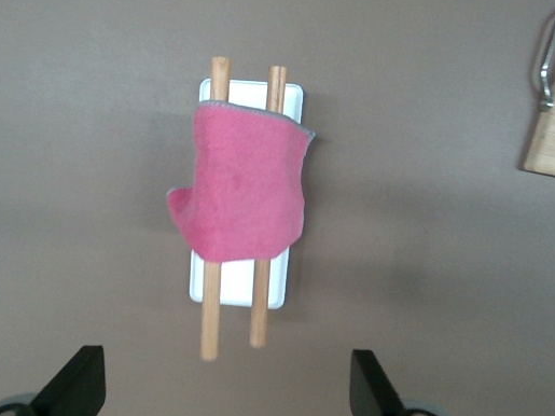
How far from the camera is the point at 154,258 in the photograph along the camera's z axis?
0.46 meters

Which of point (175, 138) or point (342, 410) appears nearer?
point (175, 138)

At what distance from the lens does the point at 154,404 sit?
0.49 metres

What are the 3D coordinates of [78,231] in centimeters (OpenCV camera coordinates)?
(-22.4, 2.6, 45.6)

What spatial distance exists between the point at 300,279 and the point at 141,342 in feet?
0.65

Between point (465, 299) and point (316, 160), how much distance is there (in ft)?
0.74

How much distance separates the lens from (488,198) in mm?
455

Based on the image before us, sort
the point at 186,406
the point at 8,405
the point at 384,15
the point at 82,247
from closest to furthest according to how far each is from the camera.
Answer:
the point at 8,405 → the point at 384,15 → the point at 82,247 → the point at 186,406

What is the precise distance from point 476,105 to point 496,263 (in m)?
0.17

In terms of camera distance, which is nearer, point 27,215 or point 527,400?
point 27,215

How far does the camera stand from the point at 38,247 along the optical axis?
1.501 feet

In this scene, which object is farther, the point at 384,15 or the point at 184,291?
the point at 184,291

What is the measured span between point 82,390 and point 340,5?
1.362 ft

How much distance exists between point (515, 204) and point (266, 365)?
1.070 ft

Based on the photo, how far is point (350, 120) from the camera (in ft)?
1.45

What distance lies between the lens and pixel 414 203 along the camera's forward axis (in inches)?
17.94

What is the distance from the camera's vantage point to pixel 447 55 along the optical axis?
1.422 ft

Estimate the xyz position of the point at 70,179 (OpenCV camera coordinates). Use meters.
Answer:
(-0.228, -0.031, 0.447)

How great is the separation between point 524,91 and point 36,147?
518mm

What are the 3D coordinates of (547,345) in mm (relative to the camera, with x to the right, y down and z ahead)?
(303, 154, 480)

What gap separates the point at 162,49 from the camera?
1.407 ft

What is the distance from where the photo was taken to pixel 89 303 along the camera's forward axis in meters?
0.47

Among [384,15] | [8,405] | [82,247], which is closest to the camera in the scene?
[8,405]
